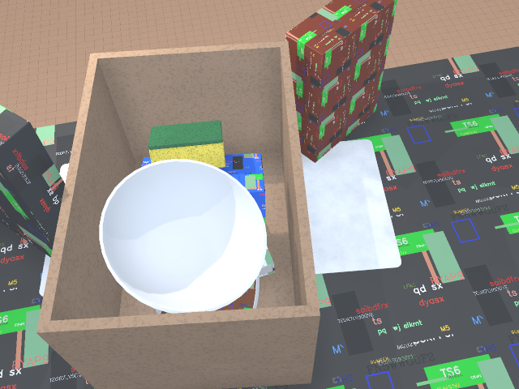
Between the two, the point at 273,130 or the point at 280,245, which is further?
the point at 273,130

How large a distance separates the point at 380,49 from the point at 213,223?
1.251 feet

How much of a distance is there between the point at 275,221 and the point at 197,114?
7.72 inches

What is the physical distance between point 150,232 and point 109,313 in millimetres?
152

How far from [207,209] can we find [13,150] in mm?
216

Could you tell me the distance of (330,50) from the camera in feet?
2.280

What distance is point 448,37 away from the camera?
226.2 cm

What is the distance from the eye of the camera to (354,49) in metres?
0.741

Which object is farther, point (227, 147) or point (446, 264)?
point (227, 147)

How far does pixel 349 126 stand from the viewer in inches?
34.78

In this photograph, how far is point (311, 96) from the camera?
2.500 ft

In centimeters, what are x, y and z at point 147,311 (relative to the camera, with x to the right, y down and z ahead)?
(-15.1, 15.9, 73.5)

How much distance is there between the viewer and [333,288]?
74.8cm

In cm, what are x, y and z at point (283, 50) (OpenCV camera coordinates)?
(3.1, -18.6, 70.0)

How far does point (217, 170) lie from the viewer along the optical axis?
0.611m

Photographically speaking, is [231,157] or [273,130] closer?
[231,157]

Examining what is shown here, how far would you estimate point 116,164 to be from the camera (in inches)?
30.14

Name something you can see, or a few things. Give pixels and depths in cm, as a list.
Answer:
- box [338,69]: 74.1 cm
